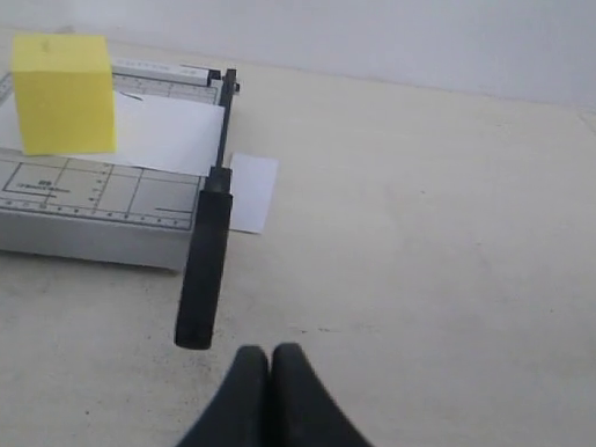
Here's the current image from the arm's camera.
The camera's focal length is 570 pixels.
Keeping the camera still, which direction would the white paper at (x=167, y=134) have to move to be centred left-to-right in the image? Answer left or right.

right

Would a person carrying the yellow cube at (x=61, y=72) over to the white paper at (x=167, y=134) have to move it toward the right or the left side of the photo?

right

